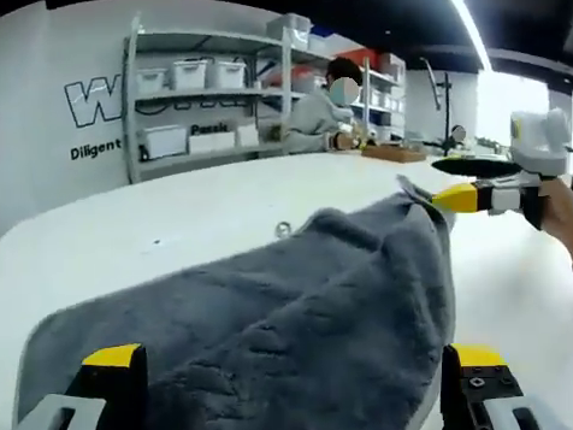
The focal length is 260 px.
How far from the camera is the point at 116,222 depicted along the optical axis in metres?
0.442

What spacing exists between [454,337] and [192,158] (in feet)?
7.402

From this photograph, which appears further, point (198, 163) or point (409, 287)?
point (198, 163)

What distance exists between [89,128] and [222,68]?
1347 millimetres

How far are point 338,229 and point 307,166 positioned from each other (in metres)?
0.614

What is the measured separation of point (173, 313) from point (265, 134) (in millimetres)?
3052

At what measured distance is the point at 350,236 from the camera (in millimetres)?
328

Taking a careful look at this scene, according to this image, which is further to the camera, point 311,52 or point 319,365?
point 311,52

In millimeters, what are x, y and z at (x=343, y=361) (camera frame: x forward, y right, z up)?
(148, 38, -98)

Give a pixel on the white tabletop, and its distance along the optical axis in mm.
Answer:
(204, 208), 489 mm

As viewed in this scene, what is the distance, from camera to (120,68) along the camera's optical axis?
1.777m

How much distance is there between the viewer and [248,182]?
69.3 centimetres

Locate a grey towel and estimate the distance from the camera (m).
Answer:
[300, 347], 0.154 m

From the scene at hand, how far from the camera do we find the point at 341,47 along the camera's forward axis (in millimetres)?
3695

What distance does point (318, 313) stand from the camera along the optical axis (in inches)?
7.18

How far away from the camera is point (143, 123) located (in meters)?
2.127

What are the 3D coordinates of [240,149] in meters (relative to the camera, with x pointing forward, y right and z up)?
(2.414, -0.451, 0.637)

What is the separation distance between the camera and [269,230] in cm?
37.9

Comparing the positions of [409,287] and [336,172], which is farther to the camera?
[336,172]
